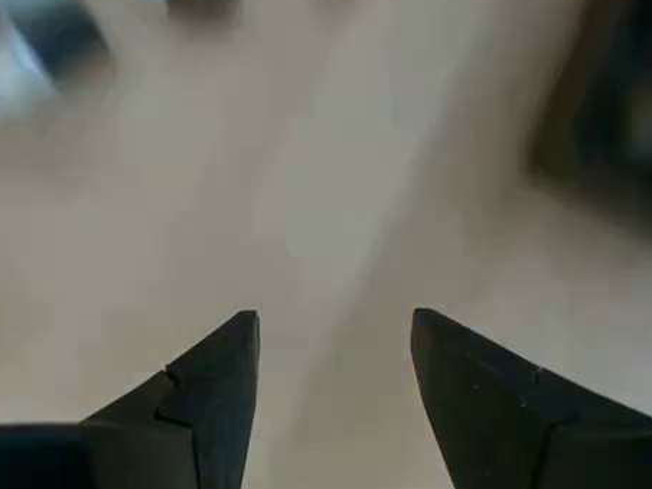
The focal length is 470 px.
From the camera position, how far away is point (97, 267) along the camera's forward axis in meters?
0.16

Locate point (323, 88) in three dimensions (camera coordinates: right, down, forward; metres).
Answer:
(-0.001, -0.060, 0.179)

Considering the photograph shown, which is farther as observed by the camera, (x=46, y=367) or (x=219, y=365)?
(x=46, y=367)

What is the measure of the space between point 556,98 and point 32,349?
0.22m

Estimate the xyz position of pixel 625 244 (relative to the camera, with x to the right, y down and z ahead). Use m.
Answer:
(0.119, 0.000, 0.194)

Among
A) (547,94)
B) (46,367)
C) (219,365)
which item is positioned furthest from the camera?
(547,94)

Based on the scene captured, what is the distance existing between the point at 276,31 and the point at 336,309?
0.356 ft

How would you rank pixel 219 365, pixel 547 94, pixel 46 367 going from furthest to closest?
1. pixel 547 94
2. pixel 46 367
3. pixel 219 365

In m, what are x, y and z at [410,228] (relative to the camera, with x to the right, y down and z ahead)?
(0.032, -0.006, 0.181)

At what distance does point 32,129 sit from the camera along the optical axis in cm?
16.0

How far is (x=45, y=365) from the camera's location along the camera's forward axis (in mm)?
155

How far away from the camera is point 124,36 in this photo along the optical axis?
16.8 centimetres

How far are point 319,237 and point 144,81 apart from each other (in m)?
0.09

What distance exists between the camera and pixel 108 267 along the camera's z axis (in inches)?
6.35

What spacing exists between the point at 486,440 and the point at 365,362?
101 millimetres

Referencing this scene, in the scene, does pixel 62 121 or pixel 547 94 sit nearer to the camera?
pixel 62 121

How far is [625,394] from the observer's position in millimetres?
190

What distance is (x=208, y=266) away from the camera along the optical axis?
0.17 meters

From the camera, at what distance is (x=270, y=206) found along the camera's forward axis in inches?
6.80

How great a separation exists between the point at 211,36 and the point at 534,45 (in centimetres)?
12.9

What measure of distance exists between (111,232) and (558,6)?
198 millimetres

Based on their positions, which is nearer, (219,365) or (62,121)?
(219,365)

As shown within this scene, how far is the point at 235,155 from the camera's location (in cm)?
17.2
